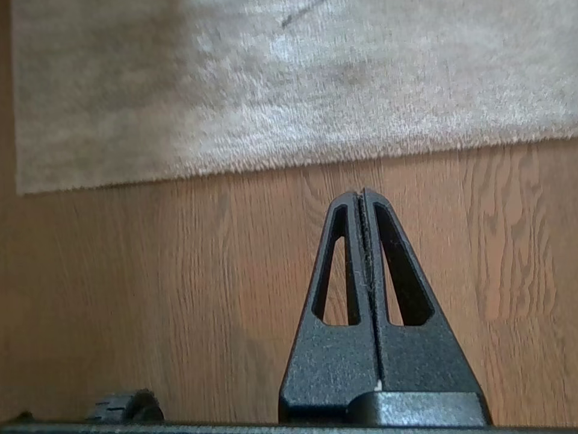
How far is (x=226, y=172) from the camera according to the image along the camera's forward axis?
25.62 inches

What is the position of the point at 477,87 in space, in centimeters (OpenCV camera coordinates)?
(30.4, -20.9, 59.7)

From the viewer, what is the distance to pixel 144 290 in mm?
659

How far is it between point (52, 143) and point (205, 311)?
0.384 metres

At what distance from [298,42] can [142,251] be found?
430 millimetres

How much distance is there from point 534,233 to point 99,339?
71.9cm

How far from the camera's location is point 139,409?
0.565 m

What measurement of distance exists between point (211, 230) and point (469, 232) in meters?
0.415

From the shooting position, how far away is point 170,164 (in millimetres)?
659

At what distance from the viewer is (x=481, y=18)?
23.84 inches

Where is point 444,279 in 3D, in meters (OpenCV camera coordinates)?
(0.242, 0.099, 0.584)

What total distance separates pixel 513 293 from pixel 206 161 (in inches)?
20.90

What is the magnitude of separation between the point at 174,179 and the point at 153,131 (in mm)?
88

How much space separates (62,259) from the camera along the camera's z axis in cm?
68.3

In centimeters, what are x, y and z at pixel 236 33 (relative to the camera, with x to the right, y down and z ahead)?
(-8.6, -30.7, 66.2)

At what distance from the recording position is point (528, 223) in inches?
22.58

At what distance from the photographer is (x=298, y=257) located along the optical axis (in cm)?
62.5

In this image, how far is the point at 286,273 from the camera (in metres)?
0.625
